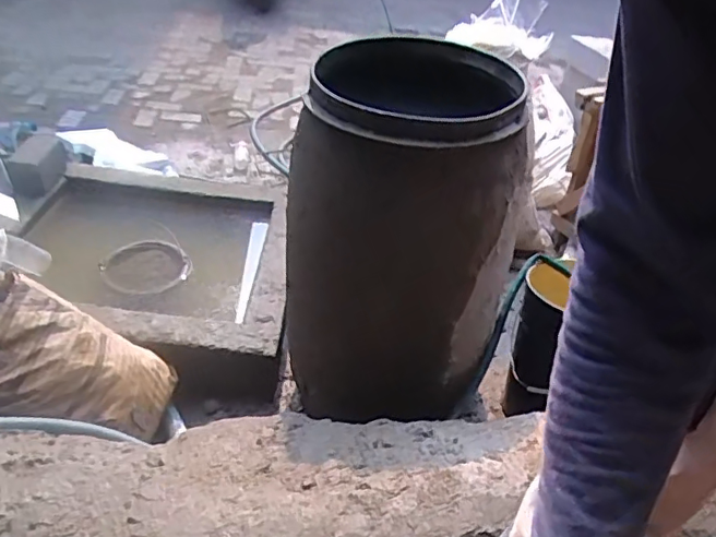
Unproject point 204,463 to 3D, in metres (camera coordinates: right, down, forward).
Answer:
(-0.254, 0.322, 1.016)

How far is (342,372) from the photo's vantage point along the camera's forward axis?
51.59 inches

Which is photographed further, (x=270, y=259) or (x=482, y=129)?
(x=270, y=259)

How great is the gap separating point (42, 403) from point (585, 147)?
170.5 cm

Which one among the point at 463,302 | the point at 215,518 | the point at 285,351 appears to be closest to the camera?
the point at 215,518

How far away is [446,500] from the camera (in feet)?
2.727

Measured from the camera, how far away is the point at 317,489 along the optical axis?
849mm

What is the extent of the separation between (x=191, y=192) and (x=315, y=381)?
3.508ft

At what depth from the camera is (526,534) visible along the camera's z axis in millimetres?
653

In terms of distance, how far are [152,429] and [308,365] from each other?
0.398 m

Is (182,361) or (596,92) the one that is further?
(596,92)

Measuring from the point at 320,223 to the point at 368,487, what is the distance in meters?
0.518

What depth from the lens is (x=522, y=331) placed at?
1439mm

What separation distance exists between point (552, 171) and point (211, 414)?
1.493 meters

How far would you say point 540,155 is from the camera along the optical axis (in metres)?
2.294

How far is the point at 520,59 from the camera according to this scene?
1.899 m

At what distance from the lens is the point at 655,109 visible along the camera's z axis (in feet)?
1.002

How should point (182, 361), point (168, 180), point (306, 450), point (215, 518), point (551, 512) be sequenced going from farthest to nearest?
point (168, 180) > point (182, 361) > point (306, 450) > point (215, 518) > point (551, 512)

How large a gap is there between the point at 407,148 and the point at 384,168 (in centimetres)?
5.5

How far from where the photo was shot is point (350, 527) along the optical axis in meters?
0.785

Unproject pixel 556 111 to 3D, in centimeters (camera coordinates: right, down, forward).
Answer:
(84.1, -66.5, 259.2)

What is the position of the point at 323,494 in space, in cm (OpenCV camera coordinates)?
(-4.7, 30.7, 83.2)

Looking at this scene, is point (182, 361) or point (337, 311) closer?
point (337, 311)
